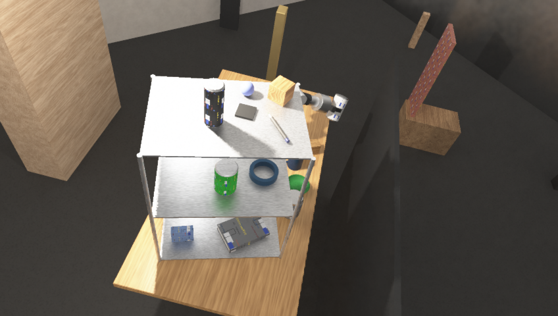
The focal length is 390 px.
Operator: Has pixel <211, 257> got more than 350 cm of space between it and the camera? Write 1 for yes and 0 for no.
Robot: 0
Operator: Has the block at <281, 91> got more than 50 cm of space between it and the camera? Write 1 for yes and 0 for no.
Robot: 1
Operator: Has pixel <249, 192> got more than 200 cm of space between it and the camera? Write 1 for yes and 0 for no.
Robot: 0
